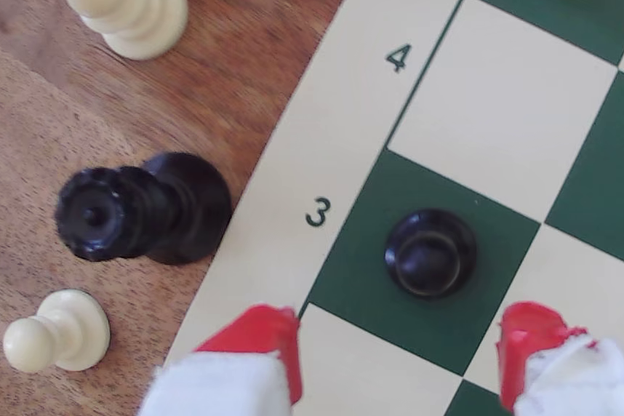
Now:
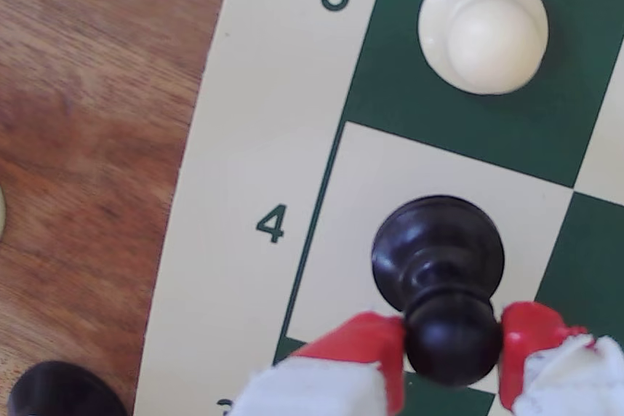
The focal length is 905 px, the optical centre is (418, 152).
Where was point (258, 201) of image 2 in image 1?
[391, 39]
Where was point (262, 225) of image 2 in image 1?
[390, 57]
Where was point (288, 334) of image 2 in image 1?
[389, 147]
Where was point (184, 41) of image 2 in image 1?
out of view
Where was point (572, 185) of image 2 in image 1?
[617, 64]
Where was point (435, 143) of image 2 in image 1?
[525, 20]
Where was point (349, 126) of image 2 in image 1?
out of view
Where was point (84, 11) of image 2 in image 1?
out of view
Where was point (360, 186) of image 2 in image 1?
[468, 41]
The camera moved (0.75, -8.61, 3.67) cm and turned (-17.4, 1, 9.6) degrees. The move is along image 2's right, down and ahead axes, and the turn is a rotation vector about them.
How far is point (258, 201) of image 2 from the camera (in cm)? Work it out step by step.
Match in image 1: (391, 39)
Lens distortion: small
Corrected for the turn = (391, 39) rotated by (17.4, -1, -9.6) degrees = (327, -251)
Disparity in y = -251 - 201 = -452 px
Pixels from centre = -251 - 152 = -403 px
Depth = (focal length * move down - pixels from centre * move ahead) / disparity = (905 * (-8.61) - (-403) * 3.67) / (-452) = (-7792.05 - (-1479.01)) / (-452) = -6313.04 / (-452) = 14.0 cm
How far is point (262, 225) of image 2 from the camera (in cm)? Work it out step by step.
Match in image 1: (390, 57)
Lens distortion: small
Corrected for the turn = (390, 57) rotated by (17.4, -1, -9.6) degrees = (330, -230)
Disparity in y = -230 - 225 = -455 px
Pixels from centre = -230 - 152 = -382 px
Depth = (focal length * move down - pixels from centre * move ahead) / disparity = (905 * (-8.61) - (-382) * 3.67) / (-455) = (-7792.05 - (-1401.94)) / (-455) = -6390.11 / (-455) = 14.0 cm
